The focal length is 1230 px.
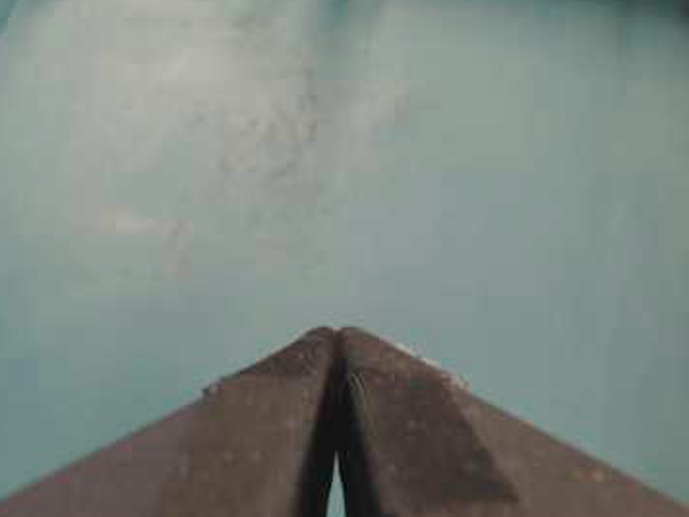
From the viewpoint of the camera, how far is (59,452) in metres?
0.269

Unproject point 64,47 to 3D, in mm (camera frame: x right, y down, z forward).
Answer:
(-76, -57, 334)

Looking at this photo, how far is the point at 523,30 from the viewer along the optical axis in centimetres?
35.3

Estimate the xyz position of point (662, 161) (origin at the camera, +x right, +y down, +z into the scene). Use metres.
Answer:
(0.084, -0.026, 0.331)

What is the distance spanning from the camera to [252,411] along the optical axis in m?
0.109

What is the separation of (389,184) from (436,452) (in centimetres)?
22.3

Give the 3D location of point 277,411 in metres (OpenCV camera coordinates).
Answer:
(-0.006, 0.014, 0.109)

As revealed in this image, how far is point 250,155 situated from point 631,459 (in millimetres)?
121

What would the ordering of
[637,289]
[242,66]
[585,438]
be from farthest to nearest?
[242,66] → [637,289] → [585,438]

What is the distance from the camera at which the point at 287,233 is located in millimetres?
307

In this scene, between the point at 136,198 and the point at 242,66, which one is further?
the point at 242,66

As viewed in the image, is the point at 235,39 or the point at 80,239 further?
the point at 235,39

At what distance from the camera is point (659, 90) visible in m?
0.345

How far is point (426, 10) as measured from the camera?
354 mm

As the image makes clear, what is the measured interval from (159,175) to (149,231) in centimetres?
1.7

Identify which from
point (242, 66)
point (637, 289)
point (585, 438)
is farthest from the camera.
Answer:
point (242, 66)

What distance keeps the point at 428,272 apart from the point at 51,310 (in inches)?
3.61

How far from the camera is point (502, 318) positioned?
0.299 m

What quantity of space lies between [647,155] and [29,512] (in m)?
0.271

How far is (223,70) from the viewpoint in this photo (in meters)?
0.334

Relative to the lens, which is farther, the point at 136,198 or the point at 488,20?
the point at 488,20

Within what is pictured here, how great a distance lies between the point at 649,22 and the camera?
0.360m
